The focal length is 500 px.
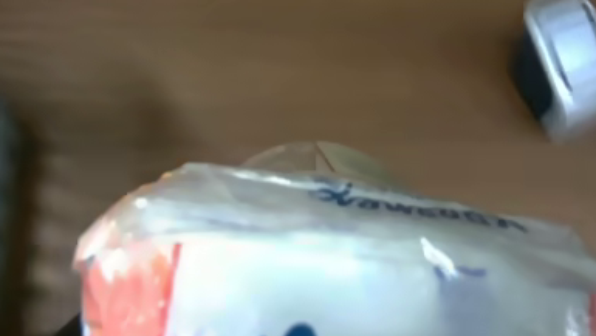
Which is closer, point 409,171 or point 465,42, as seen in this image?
point 409,171

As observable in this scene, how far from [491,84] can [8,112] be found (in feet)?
1.66

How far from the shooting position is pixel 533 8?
489 mm

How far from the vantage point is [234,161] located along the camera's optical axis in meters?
0.50

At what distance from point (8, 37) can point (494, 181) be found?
0.53 meters

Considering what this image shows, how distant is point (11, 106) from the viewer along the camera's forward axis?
19.83 inches

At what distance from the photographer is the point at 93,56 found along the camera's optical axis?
529 mm

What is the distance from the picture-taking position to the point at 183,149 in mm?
504

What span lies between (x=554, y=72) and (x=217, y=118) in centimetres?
34.7

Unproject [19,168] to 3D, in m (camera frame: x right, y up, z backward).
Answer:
(-0.261, 0.001, -0.486)

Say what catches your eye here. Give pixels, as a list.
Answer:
- tissue pack [370,298]

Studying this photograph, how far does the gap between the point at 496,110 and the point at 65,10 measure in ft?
1.59

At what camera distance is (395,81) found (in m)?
0.55

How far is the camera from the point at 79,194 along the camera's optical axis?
482 mm

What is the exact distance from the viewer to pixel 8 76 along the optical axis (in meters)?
0.51

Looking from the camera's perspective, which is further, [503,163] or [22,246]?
[503,163]

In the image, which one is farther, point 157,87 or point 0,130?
point 157,87

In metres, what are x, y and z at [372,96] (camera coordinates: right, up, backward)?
(0.081, 0.078, -0.540)
